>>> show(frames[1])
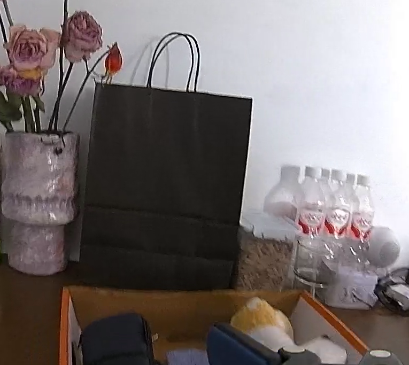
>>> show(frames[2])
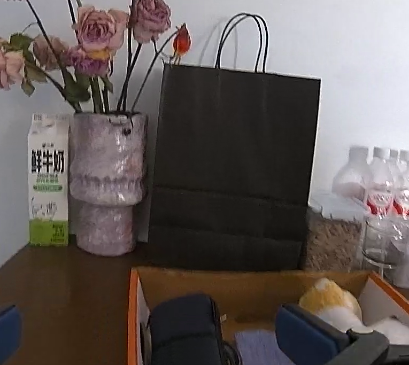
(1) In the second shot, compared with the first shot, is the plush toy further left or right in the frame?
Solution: right
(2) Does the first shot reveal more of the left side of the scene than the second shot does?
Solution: no
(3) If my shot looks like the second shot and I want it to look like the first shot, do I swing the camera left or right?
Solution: right
